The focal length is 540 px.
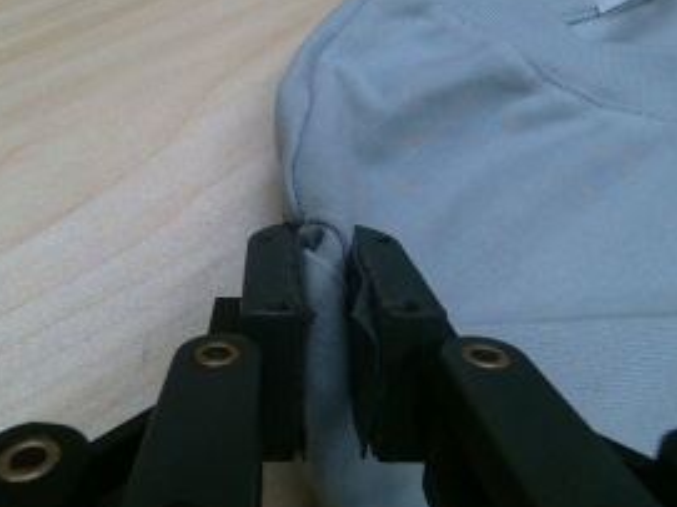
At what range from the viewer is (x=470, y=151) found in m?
0.127

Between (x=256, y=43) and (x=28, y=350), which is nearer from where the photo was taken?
(x=28, y=350)

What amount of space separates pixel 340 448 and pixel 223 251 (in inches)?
1.98

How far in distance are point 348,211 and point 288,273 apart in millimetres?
26

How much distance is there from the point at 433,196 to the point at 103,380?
0.252 feet

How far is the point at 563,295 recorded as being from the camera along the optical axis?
0.110 m

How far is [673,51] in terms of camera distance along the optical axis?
0.518 feet

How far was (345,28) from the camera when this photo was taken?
133mm

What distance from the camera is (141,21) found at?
0.462 feet

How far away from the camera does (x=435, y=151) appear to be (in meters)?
0.125

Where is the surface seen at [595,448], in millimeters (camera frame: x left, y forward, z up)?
(-26, 59, -20)

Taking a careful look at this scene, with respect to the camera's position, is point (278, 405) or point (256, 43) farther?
point (256, 43)

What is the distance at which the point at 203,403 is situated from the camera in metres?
0.060

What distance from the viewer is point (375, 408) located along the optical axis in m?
0.079

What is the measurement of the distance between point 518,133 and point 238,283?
0.075 metres

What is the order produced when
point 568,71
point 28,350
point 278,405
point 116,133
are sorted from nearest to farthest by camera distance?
point 278,405 < point 28,350 < point 116,133 < point 568,71

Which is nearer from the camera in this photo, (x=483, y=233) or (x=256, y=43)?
(x=483, y=233)

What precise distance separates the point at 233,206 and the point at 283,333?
54 mm

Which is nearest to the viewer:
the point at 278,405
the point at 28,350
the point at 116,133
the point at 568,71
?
the point at 278,405

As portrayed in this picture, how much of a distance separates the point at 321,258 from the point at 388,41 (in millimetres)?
69

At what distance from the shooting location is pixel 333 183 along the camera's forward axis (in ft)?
0.345

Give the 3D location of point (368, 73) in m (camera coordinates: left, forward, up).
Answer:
(-0.007, 0.129, 0.042)

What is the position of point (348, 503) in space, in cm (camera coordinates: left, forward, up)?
(-0.1, 8.4, -3.8)
